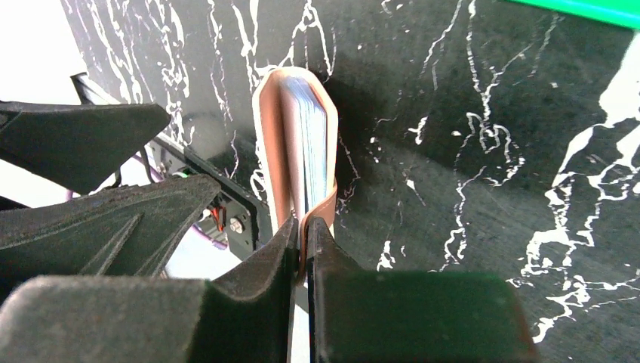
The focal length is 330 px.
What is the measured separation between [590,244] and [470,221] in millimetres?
52

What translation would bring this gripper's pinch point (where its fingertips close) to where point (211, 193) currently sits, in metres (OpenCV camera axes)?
(-0.044, -0.014, 0.007)

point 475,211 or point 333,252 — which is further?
point 475,211

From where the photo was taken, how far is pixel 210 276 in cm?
54.4

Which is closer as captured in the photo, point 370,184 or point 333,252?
point 333,252

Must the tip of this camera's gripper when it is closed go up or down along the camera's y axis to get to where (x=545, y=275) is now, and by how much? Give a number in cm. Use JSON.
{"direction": "down", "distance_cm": 2.9}

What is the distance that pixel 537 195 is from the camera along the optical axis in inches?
5.90

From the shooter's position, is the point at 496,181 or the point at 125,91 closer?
the point at 496,181

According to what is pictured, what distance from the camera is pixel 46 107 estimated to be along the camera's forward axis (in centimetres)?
17.9

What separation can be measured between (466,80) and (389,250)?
12.7 centimetres

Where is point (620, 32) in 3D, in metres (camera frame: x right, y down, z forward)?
(0.101, -0.051, 0.109)

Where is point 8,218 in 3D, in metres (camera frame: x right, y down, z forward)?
(-0.106, 0.011, 0.110)

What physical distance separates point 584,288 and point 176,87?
0.35 metres

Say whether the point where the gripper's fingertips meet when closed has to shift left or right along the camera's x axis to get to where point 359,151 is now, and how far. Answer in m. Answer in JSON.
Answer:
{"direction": "right", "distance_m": 0.033}

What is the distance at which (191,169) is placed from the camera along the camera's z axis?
0.38 m

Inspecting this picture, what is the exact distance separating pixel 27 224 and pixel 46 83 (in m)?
0.51

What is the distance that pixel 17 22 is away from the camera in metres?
0.42

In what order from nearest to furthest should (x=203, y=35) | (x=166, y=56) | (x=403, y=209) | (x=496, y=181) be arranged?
(x=496, y=181) → (x=403, y=209) → (x=203, y=35) → (x=166, y=56)

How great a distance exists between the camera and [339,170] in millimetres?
227

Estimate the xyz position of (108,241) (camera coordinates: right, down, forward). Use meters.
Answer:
(-0.088, 0.023, 0.134)

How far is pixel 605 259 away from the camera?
14.4 centimetres

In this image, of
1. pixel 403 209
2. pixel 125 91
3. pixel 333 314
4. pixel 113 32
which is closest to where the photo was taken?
pixel 333 314

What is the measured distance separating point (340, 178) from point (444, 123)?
87 millimetres

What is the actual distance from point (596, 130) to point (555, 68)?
0.095 ft

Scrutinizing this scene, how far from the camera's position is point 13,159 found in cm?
17.7

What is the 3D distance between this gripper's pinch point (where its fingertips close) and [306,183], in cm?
3.2

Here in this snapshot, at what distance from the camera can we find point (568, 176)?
0.454 ft
